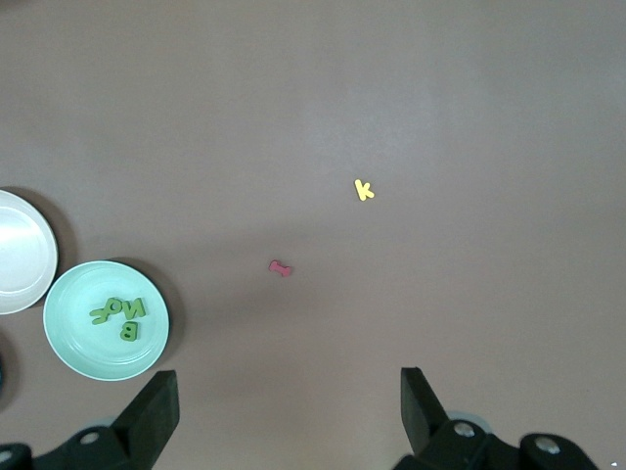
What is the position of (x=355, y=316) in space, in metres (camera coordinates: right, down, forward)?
(0.067, 0.131, 0.623)

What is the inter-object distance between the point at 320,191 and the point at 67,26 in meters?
0.446

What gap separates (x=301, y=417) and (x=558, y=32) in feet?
2.399

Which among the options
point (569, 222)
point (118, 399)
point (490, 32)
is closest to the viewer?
point (490, 32)

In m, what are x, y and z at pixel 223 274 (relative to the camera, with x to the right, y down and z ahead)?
(-0.148, 0.061, 0.611)

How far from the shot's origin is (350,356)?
633 mm

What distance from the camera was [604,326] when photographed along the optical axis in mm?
626

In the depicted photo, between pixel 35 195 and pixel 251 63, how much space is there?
0.398 m

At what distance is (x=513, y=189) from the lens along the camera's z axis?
0.593 metres

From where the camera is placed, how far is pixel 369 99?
572mm

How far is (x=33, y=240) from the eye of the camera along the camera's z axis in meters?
0.593

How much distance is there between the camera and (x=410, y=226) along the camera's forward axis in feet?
1.971

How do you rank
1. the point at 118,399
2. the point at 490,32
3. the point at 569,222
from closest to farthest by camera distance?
the point at 490,32
the point at 569,222
the point at 118,399

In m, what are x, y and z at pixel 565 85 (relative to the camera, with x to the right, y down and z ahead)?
(0.381, -0.229, 0.569)

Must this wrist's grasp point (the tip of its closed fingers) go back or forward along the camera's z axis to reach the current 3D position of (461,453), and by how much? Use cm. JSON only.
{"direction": "back", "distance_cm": 7.0}

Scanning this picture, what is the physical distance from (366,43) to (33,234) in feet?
1.947

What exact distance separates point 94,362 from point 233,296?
0.255 m

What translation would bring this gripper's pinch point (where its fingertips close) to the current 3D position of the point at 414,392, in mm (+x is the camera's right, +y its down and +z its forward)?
(45, -7, -36)

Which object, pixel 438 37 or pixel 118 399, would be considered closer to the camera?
pixel 438 37

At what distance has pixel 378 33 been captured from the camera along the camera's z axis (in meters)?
0.558

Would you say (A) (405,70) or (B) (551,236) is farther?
(B) (551,236)

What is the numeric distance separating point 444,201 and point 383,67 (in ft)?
0.736

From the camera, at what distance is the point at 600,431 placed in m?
0.655

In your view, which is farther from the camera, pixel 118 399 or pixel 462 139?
pixel 118 399

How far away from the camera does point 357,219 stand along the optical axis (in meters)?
0.599

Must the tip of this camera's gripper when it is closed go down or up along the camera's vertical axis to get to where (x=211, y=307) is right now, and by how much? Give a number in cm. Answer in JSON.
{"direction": "down", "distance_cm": 5.7}

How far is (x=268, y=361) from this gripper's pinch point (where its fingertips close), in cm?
49.8
